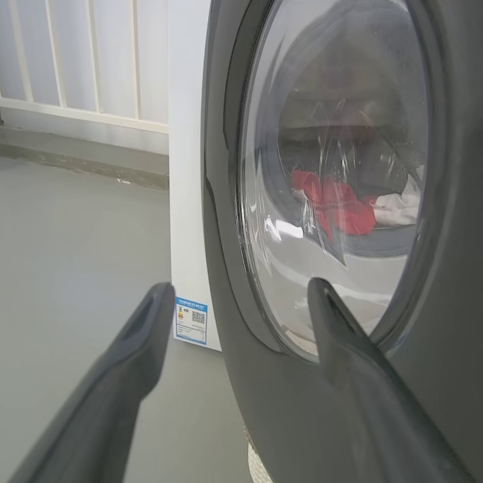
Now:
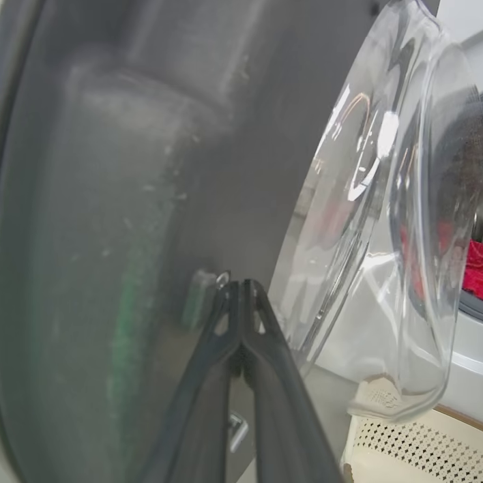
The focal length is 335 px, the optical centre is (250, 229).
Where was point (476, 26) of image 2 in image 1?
out of view
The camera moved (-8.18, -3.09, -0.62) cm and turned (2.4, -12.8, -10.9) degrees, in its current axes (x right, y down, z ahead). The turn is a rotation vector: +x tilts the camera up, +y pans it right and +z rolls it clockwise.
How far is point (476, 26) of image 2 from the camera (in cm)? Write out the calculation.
In image 1: out of view, so can't triangulate
Estimated depth ≈ 32.7 cm
